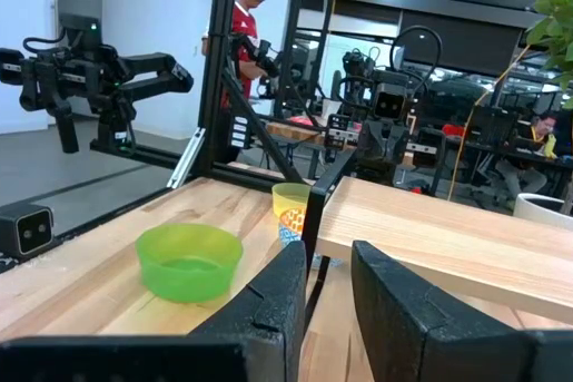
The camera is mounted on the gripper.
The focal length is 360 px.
How far do the fingertips need to slide left or right to match up with the bowl seen at (188, 252)? -> Left: 157 mm
